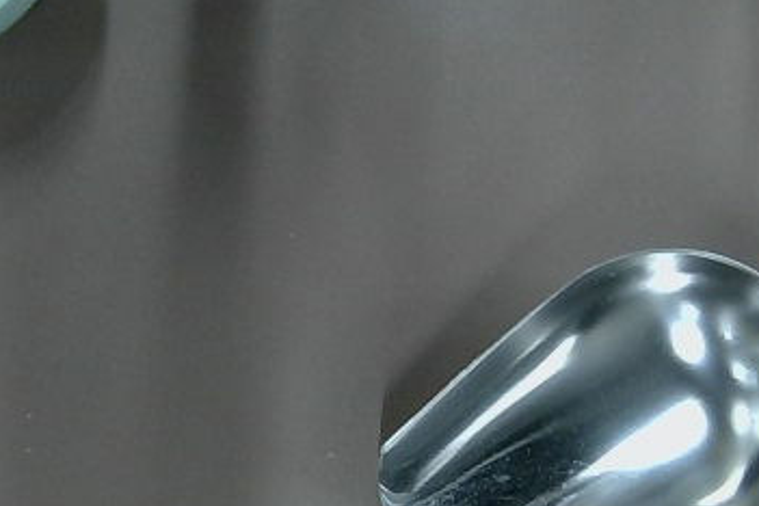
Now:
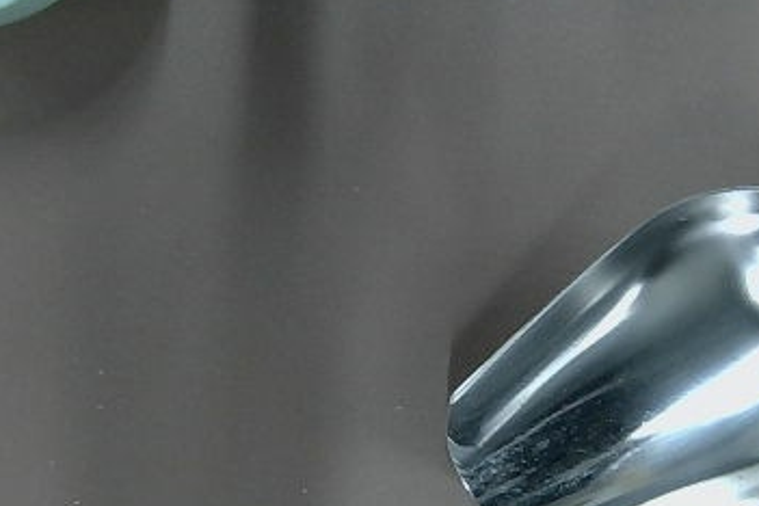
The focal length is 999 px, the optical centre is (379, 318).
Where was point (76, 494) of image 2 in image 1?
out of view
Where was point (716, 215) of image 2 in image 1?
[644, 272]
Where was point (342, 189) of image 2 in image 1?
[278, 235]
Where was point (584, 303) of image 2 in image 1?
[517, 354]
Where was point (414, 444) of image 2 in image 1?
[346, 490]
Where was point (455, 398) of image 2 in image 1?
[388, 447]
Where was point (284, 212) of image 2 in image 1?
[219, 257]
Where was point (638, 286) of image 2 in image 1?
[571, 338]
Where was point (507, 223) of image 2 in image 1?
[441, 272]
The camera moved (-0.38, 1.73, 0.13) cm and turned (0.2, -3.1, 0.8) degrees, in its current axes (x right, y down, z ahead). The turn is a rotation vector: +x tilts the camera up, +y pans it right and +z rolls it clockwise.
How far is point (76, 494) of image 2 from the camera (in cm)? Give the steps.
In image 1: out of view, so can't triangulate
Depth ≈ 34.9 cm
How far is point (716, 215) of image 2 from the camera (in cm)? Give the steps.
In image 1: (644, 272)
Lens distortion: small
With the camera's turn undone = (644, 272) rotated by (-0.2, 3.1, -0.8) degrees = (702, 271)
Disparity in y = 271 − 215 = 56 px
Pixels from centre = 271 − 318 = -47 px
Depth = (focal length × move down − pixels from centre × move ahead) ÷ disparity = (999 × 1.73 − (-47) × 0.13) ÷ 56 = (1728.27 − (-6.11)) ÷ 56 = 1734.38 ÷ 56 = 31.0 cm
